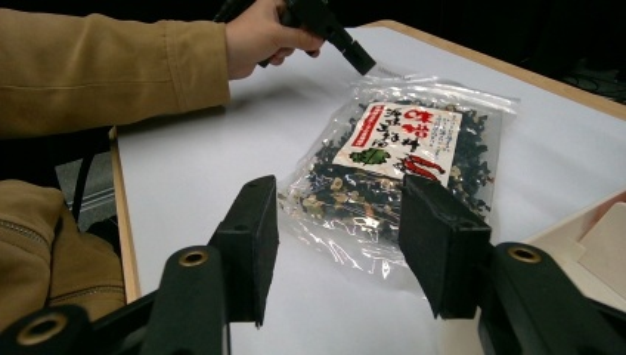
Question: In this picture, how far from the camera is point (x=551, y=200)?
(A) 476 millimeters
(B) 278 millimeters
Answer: B

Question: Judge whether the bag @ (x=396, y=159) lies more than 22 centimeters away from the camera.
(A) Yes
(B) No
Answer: A

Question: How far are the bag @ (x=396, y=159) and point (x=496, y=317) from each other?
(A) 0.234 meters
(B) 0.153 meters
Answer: A

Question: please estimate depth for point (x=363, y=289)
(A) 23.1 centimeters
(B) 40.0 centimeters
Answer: A

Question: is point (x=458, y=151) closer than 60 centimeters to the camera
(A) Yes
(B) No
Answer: A

